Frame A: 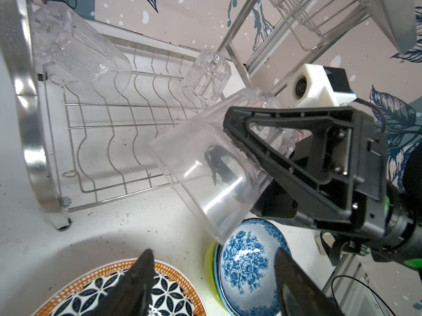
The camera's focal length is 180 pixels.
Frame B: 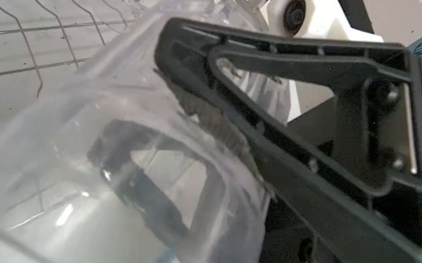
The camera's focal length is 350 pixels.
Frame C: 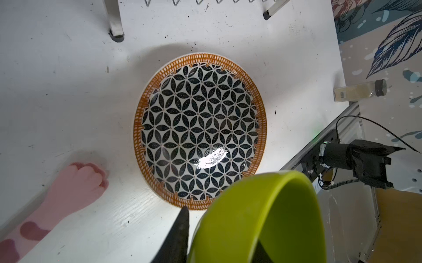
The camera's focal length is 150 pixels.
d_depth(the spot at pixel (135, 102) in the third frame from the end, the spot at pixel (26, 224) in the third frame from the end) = 14.8 cm
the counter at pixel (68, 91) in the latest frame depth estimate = 17.3 cm
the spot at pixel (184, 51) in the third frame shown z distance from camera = 24.1 cm
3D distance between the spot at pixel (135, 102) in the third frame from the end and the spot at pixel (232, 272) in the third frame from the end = 33.9 cm
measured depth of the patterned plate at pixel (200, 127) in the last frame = 23.1 cm
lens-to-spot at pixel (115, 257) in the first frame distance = 24.5 cm
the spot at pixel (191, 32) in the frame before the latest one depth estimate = 9.2 cm
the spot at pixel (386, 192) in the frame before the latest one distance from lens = 9.5 cm
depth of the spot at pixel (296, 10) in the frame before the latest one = 18.0 cm
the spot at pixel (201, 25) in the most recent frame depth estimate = 25.6 cm
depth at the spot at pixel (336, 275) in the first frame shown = 47.8 cm
